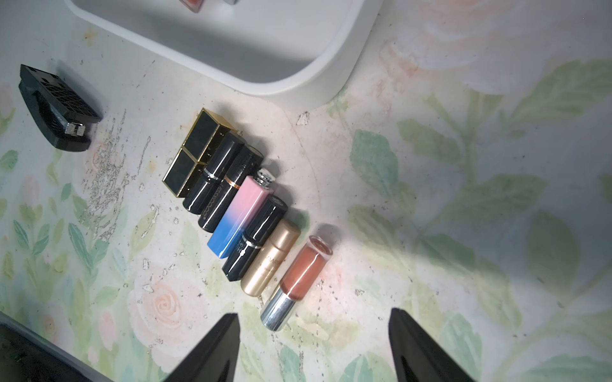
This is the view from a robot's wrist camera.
Should you shift left or right to be lined up with the gold tube at (271,262)? -> Left.
The gold tube at (271,262): how far in front of the fingers, along the direction the hand points? -> 6.8 centimeters in the pointing direction.
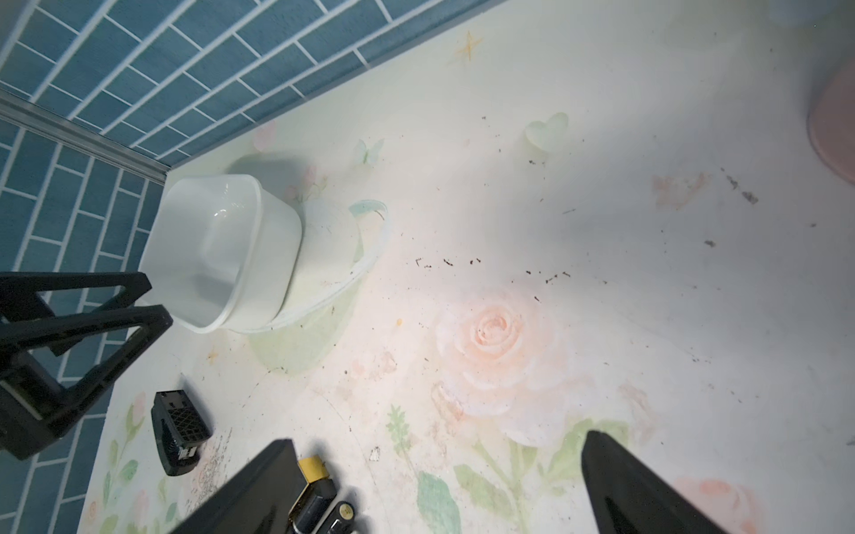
Should you shift left or right to be lined up with the white storage box at (277,258)? -> Left.
The white storage box at (277,258): how far in front of the fingers, along the direction the hand points? -> 24.7 centimeters in the pointing direction.
